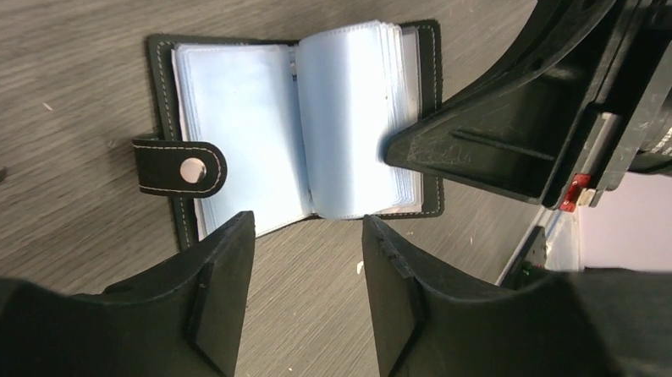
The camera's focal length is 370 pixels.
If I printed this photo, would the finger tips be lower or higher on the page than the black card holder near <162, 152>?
lower
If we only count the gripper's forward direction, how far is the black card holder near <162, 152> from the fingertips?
15mm
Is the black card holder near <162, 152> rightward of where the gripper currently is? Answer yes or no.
no
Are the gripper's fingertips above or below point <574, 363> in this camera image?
above
